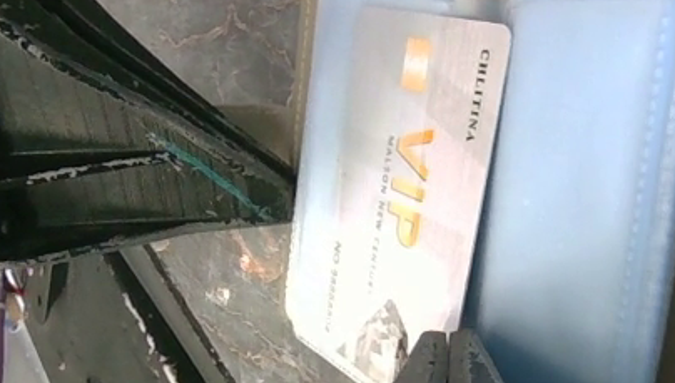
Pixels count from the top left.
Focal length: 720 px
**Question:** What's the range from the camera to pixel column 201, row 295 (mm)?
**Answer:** 281

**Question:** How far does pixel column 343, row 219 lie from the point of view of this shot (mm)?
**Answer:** 180

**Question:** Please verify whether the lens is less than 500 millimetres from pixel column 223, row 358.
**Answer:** yes

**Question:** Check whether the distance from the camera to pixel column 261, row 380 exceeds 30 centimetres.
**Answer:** no

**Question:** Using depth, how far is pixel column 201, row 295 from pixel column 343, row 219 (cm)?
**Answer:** 11.8

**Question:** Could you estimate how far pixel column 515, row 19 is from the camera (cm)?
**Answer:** 13.2

